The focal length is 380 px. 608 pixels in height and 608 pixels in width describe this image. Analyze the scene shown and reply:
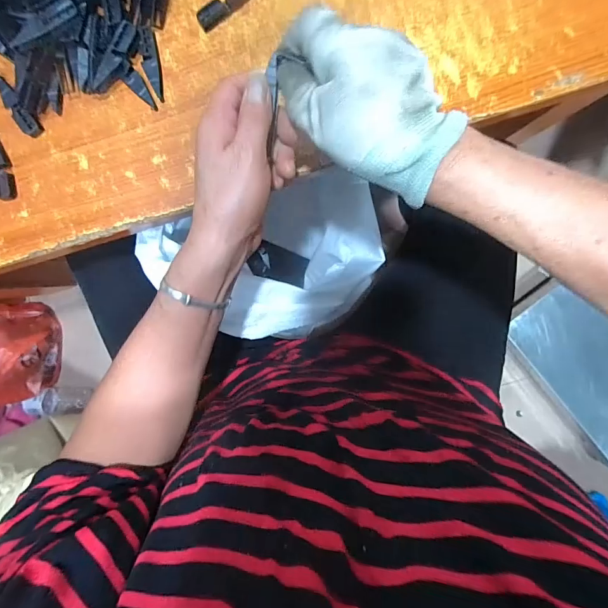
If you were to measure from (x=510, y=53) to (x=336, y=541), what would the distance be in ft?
1.35

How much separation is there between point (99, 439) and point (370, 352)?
10.32 inches

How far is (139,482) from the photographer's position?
26.6 cm

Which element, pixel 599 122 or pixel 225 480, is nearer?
pixel 225 480

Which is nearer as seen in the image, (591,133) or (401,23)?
(401,23)

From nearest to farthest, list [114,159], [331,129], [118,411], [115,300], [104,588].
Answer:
1. [104,588]
2. [331,129]
3. [118,411]
4. [114,159]
5. [115,300]

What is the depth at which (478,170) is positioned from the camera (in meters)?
0.22

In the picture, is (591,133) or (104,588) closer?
(104,588)

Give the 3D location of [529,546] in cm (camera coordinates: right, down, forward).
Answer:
(9.6, 10.5, 17.8)

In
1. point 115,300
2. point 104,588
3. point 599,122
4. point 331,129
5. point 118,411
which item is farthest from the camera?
point 599,122

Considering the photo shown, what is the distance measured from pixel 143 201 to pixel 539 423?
40.35 inches

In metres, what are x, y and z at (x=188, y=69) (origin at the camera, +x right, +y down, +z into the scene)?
(-0.111, -0.224, 0.338)

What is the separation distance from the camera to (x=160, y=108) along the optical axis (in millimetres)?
339

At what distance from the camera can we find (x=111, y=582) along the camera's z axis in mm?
190

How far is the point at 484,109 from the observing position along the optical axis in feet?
1.15

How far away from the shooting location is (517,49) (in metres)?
0.35

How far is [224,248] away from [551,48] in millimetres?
346

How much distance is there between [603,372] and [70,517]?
0.99 meters

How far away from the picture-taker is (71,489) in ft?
0.80

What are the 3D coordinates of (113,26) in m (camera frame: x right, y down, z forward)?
(-0.175, -0.254, 0.316)

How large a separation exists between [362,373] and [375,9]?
0.34 m

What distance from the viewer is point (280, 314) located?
447mm

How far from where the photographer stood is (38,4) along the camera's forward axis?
0.30 metres
